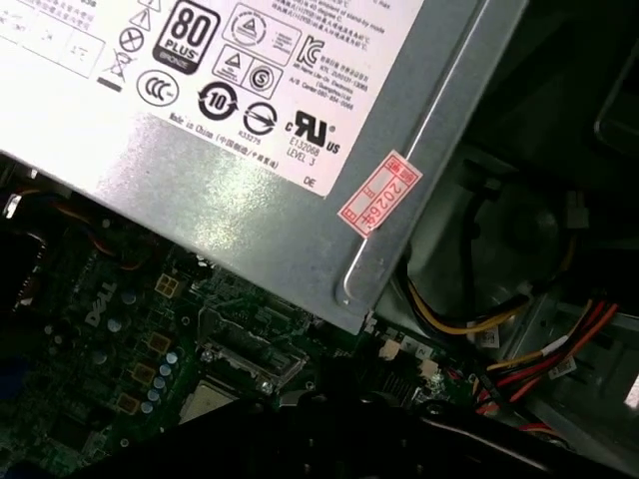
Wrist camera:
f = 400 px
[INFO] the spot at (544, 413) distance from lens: 7 inches.
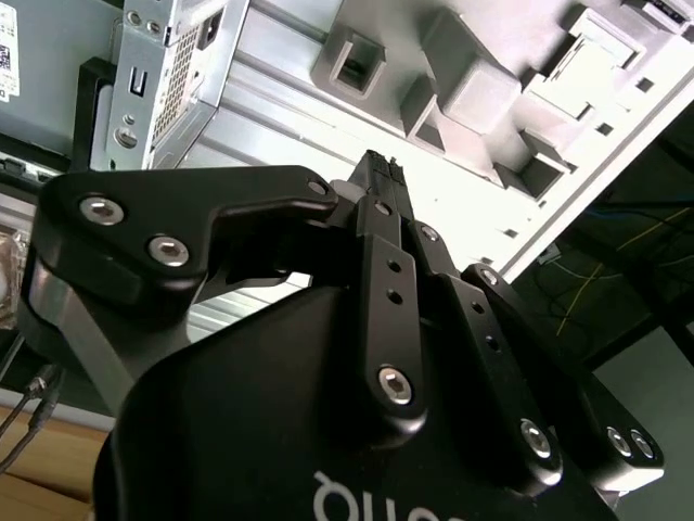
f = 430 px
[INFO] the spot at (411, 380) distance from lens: 3 inches.
